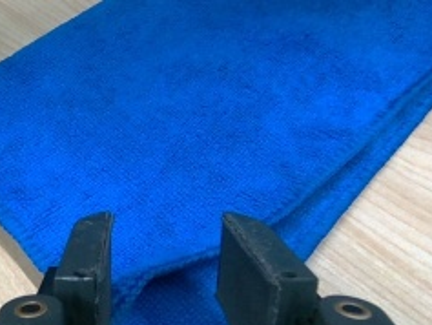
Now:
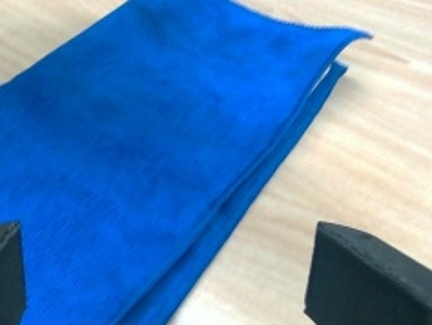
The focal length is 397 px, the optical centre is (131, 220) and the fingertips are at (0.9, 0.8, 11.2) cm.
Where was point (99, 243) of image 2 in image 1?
[264, 135]
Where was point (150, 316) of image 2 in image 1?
[321, 211]
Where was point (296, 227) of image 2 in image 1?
out of view
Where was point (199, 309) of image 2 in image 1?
[372, 210]
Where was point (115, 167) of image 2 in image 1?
[279, 60]
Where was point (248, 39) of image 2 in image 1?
out of view
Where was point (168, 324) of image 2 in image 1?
[339, 220]
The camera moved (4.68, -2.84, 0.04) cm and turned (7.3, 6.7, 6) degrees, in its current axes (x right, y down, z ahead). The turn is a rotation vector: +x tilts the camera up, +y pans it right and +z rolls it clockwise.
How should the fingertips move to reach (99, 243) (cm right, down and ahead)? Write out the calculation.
Same point in image 1: (264, 135)
Lens distortion: small
With the camera's turn undone = (264, 135) rotated by (-7.3, -6.7, -6) degrees = (206, 178)
Parallax in x = 206 - 99 = 107 px
Pixels from centre = 206 - 131 = 75 px
Depth = (focal length · move right - pixels from centre · move ahead) / parallax = (397 · 4.68 - 75 · 0.04) / 107 = (1857.96 - 3) / 107 = 1854.96 / 107 = 17.3 cm
Right of the camera = (x - centre x) · depth / focal length = (99 - 131) · 17.3 / 397 = -1.4 cm
Down from the camera = (y - centre y) · depth / focal length = (243 - 220) · 17.3 / 397 = 1.0 cm
From the fingertips = (right, down, depth) - fingertips = (-1.4, 1.0, 17.3) - (0.9, 0.8, 11.2) = (-2.3, 0.2, 6.1) cm
Between the fingers? no
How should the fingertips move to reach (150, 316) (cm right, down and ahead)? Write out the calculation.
Same point in image 1: (321, 211)
Lens distortion: small
With the camera's turn undone = (321, 211) rotated by (-7.3, -6.7, -6) degrees = (268, 244)
Parallax in x = 268 - 150 = 118 px
Pixels from centre = 268 - 131 = 137 px
Depth = (focal length · move right - pixels from centre · move ahead) / parallax = (397 · 4.68 - 137 · 0.04) / 118 = (1857.96 - 5.48) / 118 = 1852.48 / 118 = 15.7 cm
Right of the camera = (x - centre x) · depth / focal length = (150 - 131) · 15.7 / 397 = 0.8 cm
Down from the camera = (y - centre y) · depth / focal length = (316 - 220) · 15.7 / 397 = 3.8 cm
From the fingertips = (right, down, depth) - fingertips = (0.8, 3.8, 15.7) - (0.9, 0.8, 11.2) = (-0.1, 3.0, 4.5) cm
Between the fingers? no
